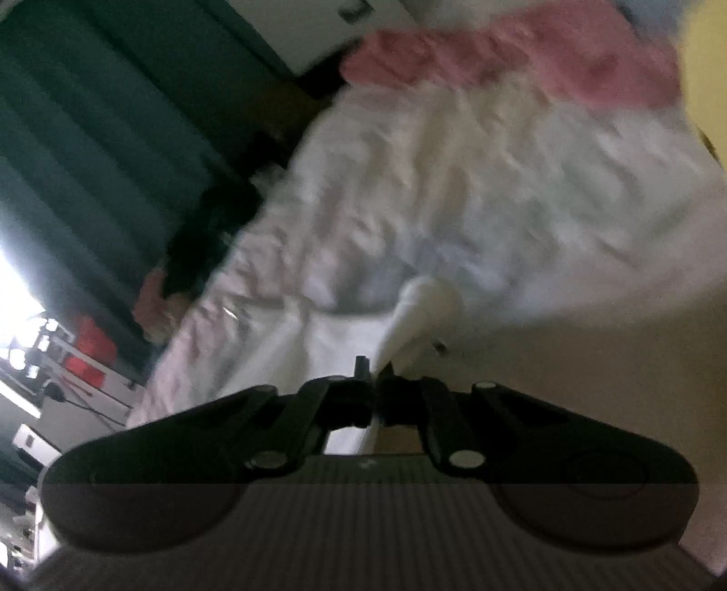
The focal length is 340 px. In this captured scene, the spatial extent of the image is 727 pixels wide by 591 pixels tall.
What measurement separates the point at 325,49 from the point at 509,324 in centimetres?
166.2

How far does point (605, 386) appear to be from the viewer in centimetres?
17.8

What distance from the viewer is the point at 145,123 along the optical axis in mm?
1203

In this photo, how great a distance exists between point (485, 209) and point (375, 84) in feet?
1.640

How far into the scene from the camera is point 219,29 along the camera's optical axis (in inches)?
50.67

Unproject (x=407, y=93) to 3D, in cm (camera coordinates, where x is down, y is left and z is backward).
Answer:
(-39.6, -7.6, -61.3)

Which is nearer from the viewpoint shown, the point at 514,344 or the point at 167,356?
the point at 514,344

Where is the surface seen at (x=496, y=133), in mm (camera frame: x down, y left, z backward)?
(-197, -163, -384)

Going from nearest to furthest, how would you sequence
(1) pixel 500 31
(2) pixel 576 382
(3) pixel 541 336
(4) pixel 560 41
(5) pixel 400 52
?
(2) pixel 576 382 < (3) pixel 541 336 < (4) pixel 560 41 < (1) pixel 500 31 < (5) pixel 400 52

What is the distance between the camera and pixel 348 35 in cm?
121.5

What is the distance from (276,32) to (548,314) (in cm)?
186.2

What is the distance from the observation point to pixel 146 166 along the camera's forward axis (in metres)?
1.255

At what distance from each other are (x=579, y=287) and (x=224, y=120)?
1712 millimetres

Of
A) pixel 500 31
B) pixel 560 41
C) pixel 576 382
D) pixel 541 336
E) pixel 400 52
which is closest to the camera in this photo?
pixel 576 382

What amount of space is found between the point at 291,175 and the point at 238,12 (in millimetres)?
1490

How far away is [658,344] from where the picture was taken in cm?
16.6

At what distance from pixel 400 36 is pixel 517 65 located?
12.20 inches

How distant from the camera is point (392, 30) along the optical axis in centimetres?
60.5

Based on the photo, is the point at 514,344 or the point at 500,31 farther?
the point at 500,31

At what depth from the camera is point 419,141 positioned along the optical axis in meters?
0.474

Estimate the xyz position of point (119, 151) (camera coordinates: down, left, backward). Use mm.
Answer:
(-627, 1165, -1156)

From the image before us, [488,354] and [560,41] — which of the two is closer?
[488,354]

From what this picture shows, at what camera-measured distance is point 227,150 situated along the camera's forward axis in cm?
147.2
